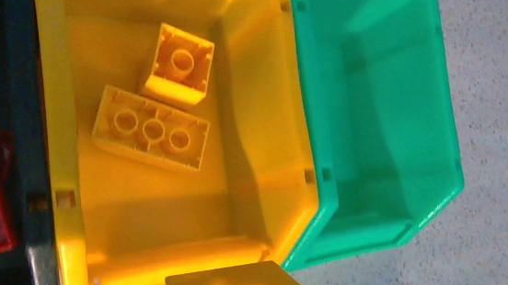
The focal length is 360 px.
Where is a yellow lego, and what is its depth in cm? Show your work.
Location: (175, 79)
Opposite edges: (167, 103), (192, 35)
Apparent size = √((192 - 167)² + (103 - 35)²) = 72 px
Physical size ≈ 3.9 cm
Depth = focal length · physical size / apparent size = 360 · 3.9 / 72 = 19.5 cm
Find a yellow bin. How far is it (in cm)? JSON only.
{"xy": [136, 223], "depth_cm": 21.7}
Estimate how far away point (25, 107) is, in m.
0.129
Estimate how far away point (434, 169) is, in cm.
23.8
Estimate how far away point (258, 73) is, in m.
0.198
